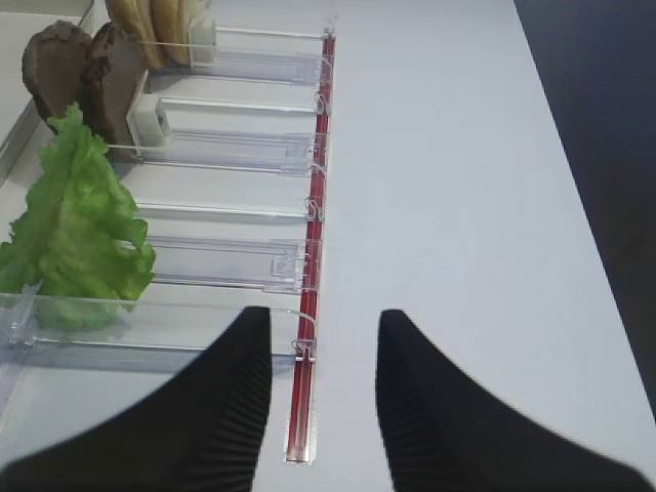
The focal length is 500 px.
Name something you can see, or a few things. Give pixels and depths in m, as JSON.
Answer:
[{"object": "red strip", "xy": [310, 267], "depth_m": 0.338}, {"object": "lettuce", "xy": [77, 236], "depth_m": 0.273}, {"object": "meat patties", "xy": [87, 72], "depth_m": 0.316}]

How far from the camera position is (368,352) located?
11.99 inches

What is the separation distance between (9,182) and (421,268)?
11.96 inches

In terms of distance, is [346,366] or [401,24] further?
[401,24]

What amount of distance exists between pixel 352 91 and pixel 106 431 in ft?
1.373

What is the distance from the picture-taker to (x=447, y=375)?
0.087 meters

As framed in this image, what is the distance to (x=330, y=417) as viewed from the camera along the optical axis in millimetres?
280

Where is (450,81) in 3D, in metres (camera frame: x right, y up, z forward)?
(0.112, 0.139, 0.470)

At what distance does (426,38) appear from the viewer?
1.675 feet

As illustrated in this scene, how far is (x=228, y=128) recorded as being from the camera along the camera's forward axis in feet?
1.362

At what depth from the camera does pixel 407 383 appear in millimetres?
88

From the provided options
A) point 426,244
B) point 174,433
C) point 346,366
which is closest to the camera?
point 174,433

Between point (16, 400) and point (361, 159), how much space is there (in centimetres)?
27.8

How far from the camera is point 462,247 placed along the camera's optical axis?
35.5 centimetres

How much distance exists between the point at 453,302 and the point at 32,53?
31.1cm

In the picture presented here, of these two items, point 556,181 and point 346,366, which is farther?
point 556,181

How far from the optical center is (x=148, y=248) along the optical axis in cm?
26.7

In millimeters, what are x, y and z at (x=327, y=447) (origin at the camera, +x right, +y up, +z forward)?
(-2, -117, 271)
